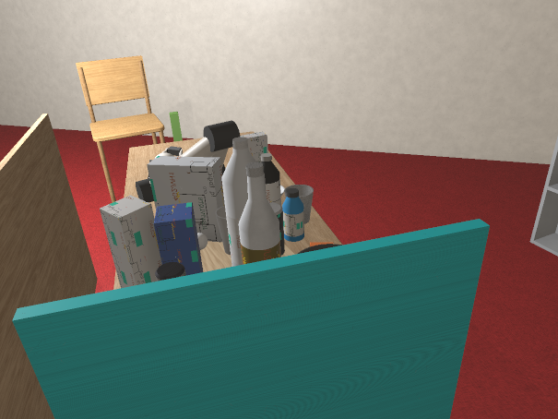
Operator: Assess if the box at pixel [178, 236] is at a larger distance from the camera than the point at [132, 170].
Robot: no
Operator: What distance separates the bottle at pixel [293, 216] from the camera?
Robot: 1.043 metres
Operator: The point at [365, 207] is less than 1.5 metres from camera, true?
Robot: no
